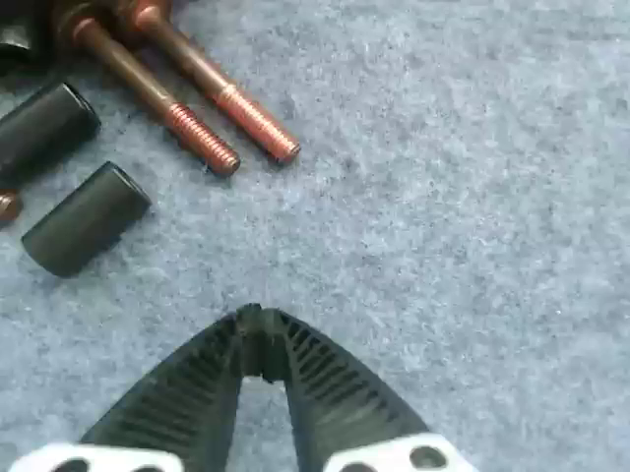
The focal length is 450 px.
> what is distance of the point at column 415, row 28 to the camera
153 mm
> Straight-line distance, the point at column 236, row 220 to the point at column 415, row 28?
89 mm
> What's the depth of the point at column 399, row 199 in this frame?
143 mm
